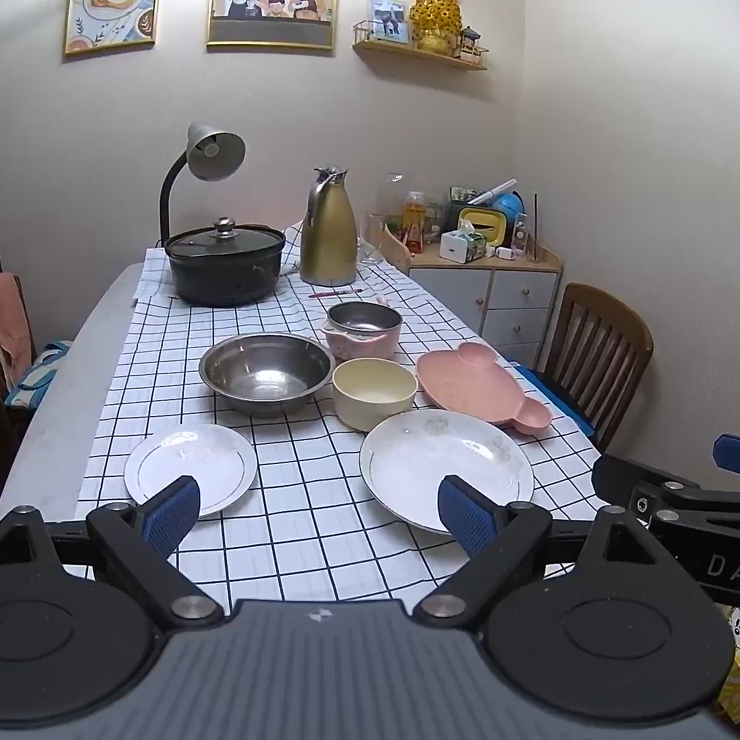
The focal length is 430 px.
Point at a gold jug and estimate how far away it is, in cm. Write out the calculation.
Location: (328, 229)
Edges: (303, 225), (356, 228)
Size in pixels = sqrt((356 - 303)^2 + (228 - 225)^2) = 53 px
True size: about 12.3 cm
Depth = focal length * true size / size in pixels = 430 * 12.3 / 53 = 99.8 cm
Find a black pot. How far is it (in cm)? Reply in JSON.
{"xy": [224, 266], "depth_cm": 79.9}
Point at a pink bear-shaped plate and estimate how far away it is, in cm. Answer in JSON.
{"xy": [464, 378], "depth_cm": 65.0}
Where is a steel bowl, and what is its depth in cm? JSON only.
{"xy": [265, 373], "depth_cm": 63.8}
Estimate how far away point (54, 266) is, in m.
1.146
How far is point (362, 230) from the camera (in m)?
1.285
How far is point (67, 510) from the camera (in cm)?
39.6
